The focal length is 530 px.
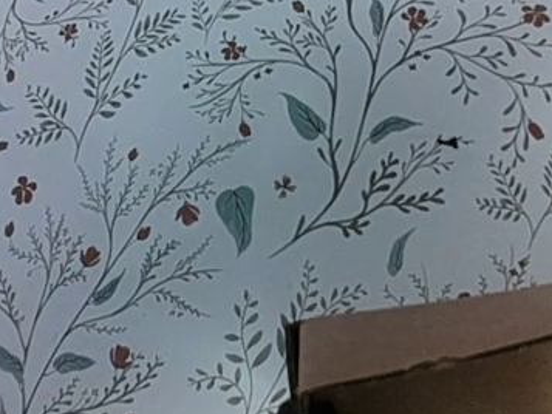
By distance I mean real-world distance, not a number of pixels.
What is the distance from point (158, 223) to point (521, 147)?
0.618 feet

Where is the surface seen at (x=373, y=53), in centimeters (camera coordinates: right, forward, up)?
(5.3, 27.6, 8.4)

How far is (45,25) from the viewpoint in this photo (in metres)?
0.313

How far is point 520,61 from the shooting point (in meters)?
0.264

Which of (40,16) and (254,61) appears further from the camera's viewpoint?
(40,16)

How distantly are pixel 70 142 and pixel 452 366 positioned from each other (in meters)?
0.249

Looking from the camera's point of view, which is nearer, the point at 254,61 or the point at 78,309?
the point at 78,309

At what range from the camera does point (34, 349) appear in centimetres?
24.6

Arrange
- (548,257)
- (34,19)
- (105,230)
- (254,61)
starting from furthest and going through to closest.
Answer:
(34,19) → (254,61) → (105,230) → (548,257)

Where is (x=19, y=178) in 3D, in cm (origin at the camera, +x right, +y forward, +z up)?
(-14.7, 27.8, 1.4)

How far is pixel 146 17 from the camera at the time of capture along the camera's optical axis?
0.994ft

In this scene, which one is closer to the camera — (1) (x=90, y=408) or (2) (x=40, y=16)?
(1) (x=90, y=408)

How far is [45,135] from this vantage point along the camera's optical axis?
0.933 ft

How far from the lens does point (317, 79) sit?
27.4 cm

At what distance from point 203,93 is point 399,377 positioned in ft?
0.722

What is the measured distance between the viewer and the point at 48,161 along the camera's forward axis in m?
0.279

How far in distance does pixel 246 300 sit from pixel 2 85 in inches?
8.21

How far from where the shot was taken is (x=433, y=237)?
0.790 feet

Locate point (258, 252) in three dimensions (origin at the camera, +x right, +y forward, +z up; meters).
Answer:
(-0.008, 0.249, -0.022)

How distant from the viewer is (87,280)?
0.254 metres

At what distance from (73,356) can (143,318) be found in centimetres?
4.2

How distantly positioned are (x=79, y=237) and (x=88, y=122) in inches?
2.62

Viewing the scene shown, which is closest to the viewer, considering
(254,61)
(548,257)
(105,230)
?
(548,257)
